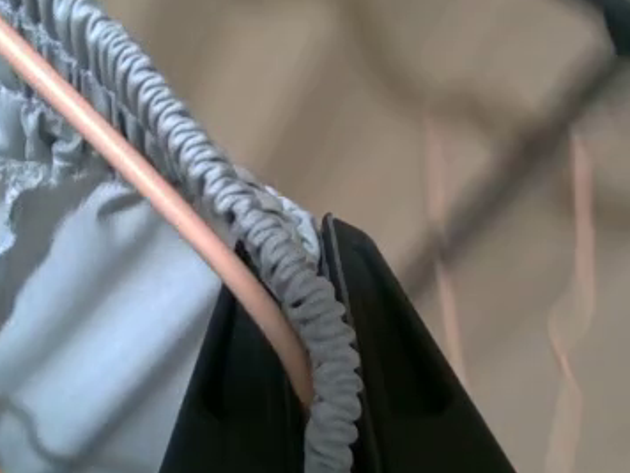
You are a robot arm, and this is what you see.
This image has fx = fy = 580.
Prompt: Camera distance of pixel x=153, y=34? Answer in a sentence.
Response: The distance between the camera and pixel x=153, y=34 comes out to 64.4cm.

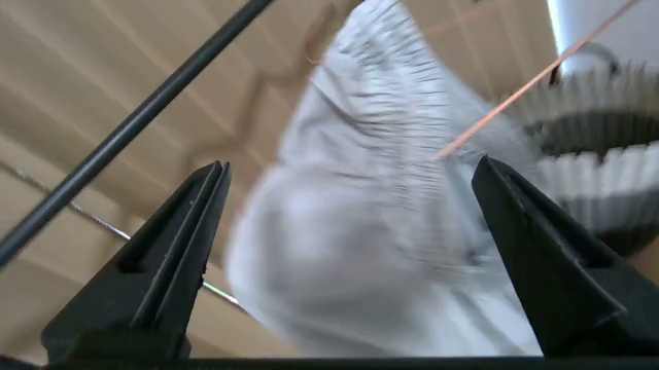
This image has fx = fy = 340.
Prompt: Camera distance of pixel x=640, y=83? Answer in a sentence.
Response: The distance between the camera and pixel x=640, y=83 comes out to 87.8cm.

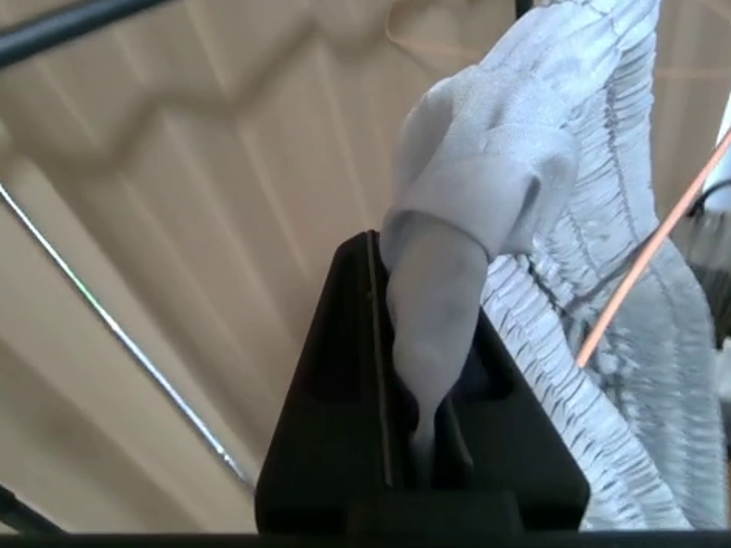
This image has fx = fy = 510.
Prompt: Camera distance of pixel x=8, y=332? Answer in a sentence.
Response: The distance between the camera and pixel x=8, y=332 comes out to 62.9cm.

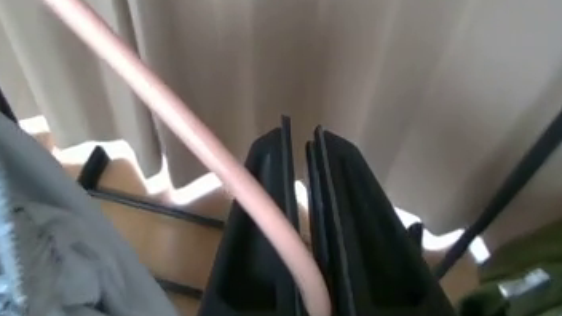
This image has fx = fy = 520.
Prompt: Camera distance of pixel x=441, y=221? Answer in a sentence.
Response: The distance between the camera and pixel x=441, y=221 comes out to 113.7cm.

